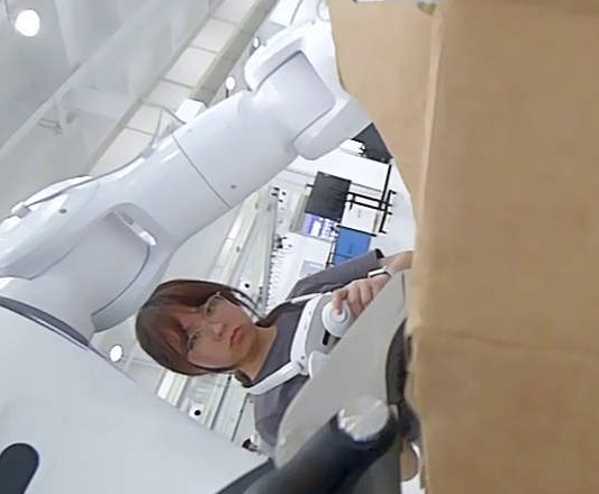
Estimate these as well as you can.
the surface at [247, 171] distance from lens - 20.9in
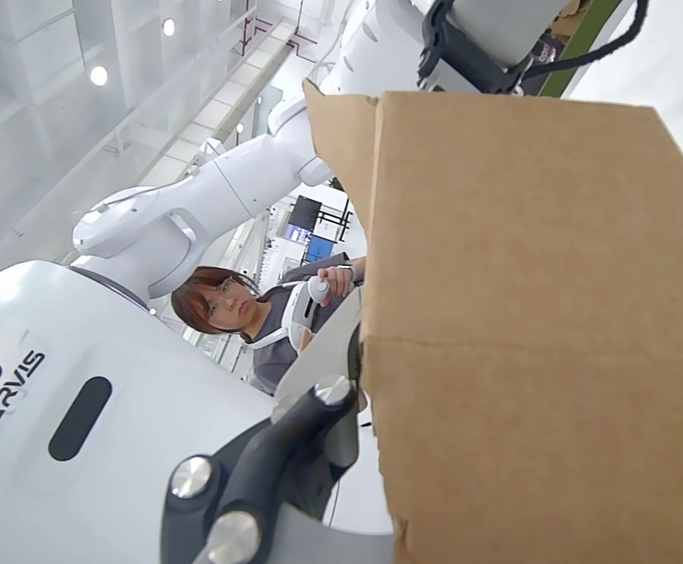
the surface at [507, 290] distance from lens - 2.3in
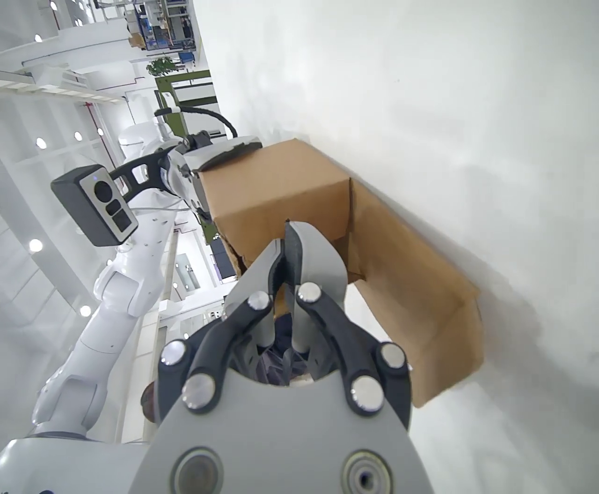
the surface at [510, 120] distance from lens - 2.0in
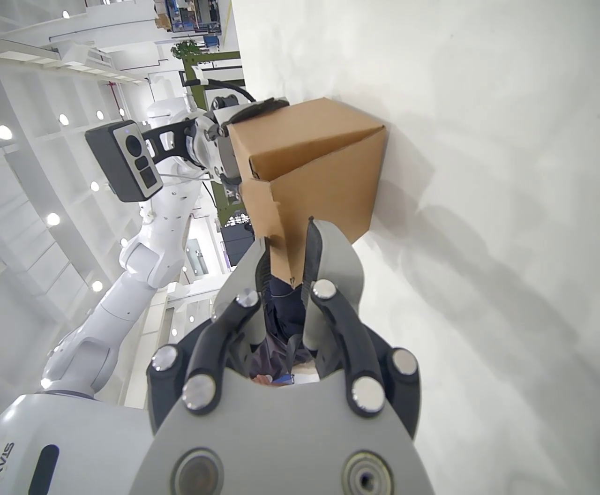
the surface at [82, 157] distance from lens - 183.8in
